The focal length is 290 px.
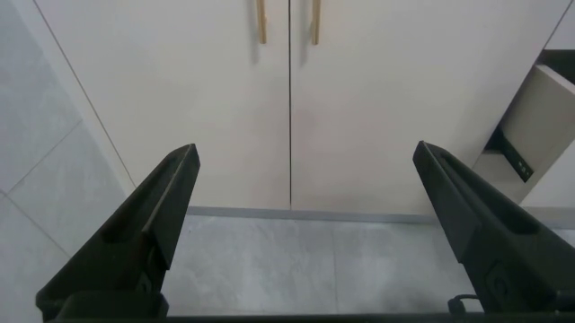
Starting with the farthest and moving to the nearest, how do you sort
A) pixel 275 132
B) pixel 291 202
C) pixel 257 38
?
pixel 291 202 > pixel 275 132 > pixel 257 38

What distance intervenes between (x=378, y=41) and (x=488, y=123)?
0.292 meters

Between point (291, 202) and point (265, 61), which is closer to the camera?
point (265, 61)

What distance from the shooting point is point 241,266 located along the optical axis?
31.57 inches

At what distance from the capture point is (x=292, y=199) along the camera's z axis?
0.752 m

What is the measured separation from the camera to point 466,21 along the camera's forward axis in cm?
43.1

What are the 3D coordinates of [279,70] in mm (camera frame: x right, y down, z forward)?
(-13, -160, 498)

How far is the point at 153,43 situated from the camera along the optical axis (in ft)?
1.541

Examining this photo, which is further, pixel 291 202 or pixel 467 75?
pixel 291 202

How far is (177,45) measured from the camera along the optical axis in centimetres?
47.1

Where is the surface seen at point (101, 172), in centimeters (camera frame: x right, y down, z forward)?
(-41.8, 2.1, 64.4)

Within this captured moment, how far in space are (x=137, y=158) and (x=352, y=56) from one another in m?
0.512

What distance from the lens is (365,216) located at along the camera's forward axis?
87.4 centimetres

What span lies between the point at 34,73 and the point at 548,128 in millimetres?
864

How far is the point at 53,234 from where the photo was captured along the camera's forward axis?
1.696 feet

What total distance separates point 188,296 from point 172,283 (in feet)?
0.205

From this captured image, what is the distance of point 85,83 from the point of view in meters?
0.525

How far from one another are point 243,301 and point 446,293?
0.521 metres

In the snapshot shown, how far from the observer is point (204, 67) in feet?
1.635

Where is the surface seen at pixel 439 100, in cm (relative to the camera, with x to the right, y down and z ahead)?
(27.9, -11.5, 52.9)

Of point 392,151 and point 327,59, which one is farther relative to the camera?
point 392,151

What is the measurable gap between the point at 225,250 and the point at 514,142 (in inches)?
29.37

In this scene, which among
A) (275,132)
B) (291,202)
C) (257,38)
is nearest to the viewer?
(257,38)
